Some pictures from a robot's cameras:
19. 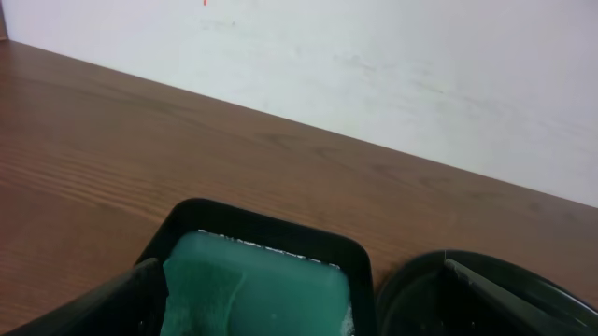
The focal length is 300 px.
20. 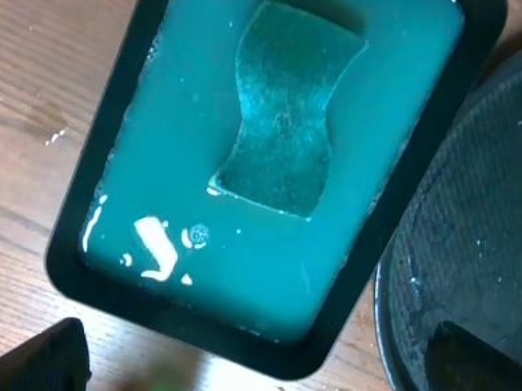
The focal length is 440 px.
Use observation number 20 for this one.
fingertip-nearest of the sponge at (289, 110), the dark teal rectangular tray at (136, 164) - the sponge
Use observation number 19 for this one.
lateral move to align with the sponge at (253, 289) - 0.041 m left
